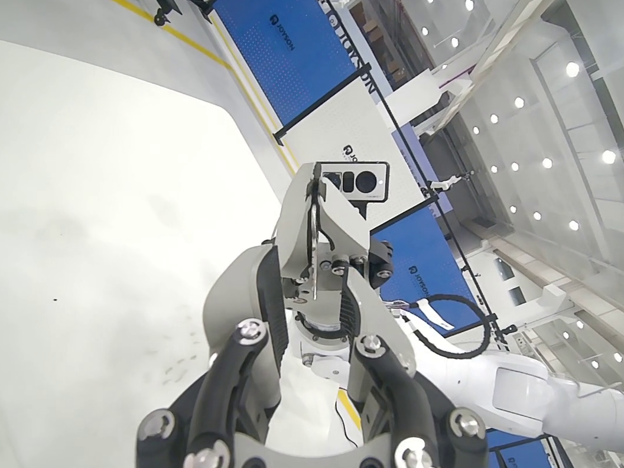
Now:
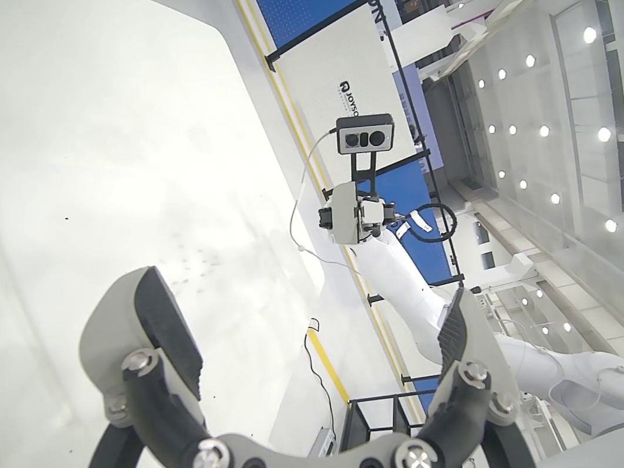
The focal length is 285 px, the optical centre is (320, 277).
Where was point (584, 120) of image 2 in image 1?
[585, 147]
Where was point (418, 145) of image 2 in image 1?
[426, 193]
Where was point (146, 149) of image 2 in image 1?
[152, 223]
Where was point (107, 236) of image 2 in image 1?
[104, 318]
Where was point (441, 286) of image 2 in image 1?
[473, 329]
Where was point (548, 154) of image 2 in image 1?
[556, 184]
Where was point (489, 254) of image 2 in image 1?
[517, 289]
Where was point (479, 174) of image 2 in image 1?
[490, 212]
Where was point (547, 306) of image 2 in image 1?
[591, 338]
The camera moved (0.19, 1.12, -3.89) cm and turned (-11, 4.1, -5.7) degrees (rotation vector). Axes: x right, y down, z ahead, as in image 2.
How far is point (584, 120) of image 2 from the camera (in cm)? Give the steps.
In image 1: (585, 147)
Lens distortion: too large to triangulate
Depth by eye ≈ 452.0 cm
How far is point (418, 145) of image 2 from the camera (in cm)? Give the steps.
In image 1: (426, 193)
Lens distortion: small
Corrected for the turn = (426, 193) rotated by (11, -4.1, 5.7) degrees = (421, 143)
Shift in x = 421 − 418 = 3 px, too small to triangulate
Depth by eye ≈ 281.3 cm
